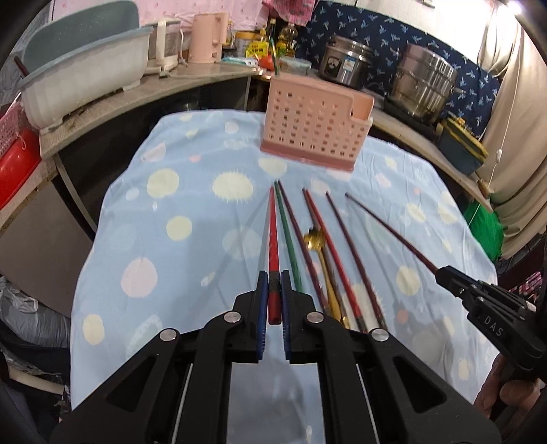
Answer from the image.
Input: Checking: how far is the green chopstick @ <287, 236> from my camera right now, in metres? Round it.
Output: about 0.26 metres
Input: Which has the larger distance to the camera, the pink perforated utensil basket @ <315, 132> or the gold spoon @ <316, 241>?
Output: the pink perforated utensil basket
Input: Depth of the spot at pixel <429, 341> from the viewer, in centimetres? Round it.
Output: about 19 centimetres
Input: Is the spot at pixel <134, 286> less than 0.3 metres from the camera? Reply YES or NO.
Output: YES
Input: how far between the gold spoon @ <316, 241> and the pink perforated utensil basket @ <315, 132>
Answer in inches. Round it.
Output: about 8 inches
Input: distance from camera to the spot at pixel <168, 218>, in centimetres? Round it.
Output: about 25 centimetres
